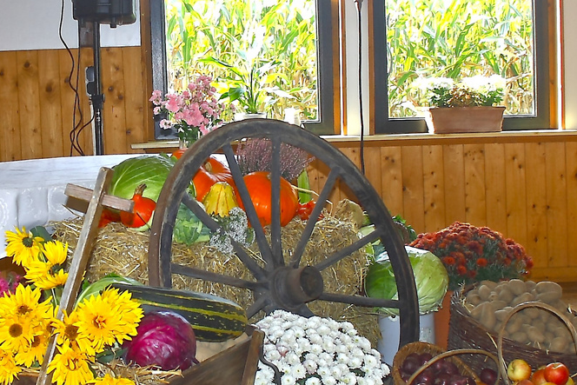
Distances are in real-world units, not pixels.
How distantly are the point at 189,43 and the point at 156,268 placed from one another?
10.7 feet

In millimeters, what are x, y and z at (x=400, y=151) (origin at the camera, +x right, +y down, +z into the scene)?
(582, -220, 5312)

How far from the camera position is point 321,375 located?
2.31 metres

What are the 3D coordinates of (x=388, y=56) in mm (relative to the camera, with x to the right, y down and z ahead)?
(546, -760, 5516)

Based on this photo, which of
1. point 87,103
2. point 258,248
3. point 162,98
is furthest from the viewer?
point 87,103

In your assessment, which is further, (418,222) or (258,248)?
(418,222)

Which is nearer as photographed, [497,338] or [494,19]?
[497,338]

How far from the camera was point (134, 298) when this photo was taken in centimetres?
198

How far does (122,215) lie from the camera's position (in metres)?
2.85

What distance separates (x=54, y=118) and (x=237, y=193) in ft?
9.49

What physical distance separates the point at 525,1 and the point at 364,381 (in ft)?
12.5

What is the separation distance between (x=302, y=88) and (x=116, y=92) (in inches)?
41.5

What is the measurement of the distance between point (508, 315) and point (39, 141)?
3012mm

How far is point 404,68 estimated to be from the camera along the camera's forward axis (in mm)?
5535

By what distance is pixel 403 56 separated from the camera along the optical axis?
5524mm

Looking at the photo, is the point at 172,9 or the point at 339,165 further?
the point at 172,9

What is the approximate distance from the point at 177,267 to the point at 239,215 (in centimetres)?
41

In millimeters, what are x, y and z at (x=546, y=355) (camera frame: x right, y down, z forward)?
(751, 480, 3045)

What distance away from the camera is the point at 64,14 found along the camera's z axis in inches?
201

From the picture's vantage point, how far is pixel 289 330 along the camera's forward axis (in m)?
2.35

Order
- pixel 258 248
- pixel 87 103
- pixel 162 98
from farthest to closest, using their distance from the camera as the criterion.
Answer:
pixel 87 103 → pixel 162 98 → pixel 258 248

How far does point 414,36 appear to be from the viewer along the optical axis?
18.1 ft

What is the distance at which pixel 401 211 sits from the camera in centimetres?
533
